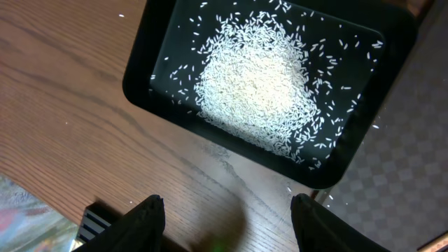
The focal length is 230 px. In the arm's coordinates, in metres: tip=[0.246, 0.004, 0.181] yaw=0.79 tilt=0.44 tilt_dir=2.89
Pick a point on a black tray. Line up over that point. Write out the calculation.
Black tray: at (375, 21)
Where the gripper would land: (260, 141)
Offset right in the picture ≈ 0.114 m
Offset up in the picture ≈ 0.130 m
Picture right, in the arm's axes = (cos(yaw), sin(yaw)) = (cos(0.79), sin(0.79)) = (0.704, 0.710)
Picture up, in the arm's axes = (-sin(yaw), cos(yaw)) = (-0.710, 0.704)
Move = offset right × picture right + offset up × picture up = 0.114 × (0.704, 0.710) + 0.130 × (-0.710, 0.704) = (-0.012, 0.172) m
New position = tip + move = (0.246, 0.004) + (-0.012, 0.172) = (0.234, 0.176) m
Distance to move = √((-0.012)² + 0.172²) = 0.172 m
Already lined up (within 0.02 m)? 0.172 ≥ 0.02, so no
